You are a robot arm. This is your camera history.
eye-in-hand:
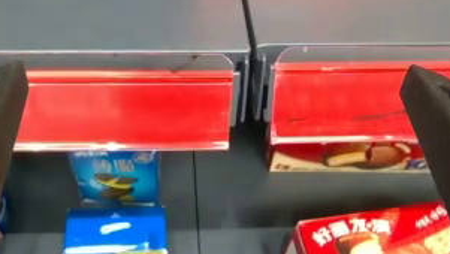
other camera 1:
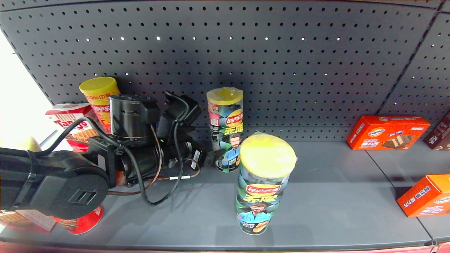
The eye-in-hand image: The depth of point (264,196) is 63.6 cm.
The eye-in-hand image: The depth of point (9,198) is 59.9 cm.
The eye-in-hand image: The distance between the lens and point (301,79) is 22.5 cm.
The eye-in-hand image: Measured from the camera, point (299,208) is 63.1 cm away.
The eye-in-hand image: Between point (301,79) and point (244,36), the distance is 3.4 cm.
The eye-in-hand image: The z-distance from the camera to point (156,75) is 21.6 cm.
